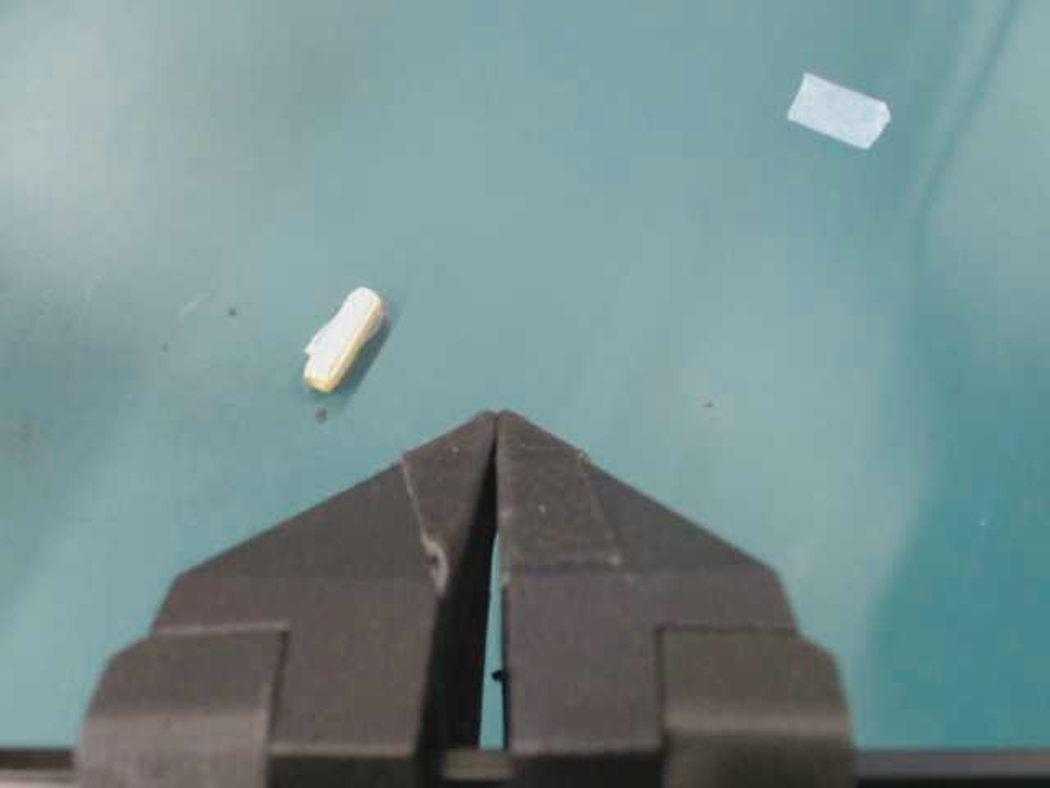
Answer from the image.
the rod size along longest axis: 2.5 centimetres
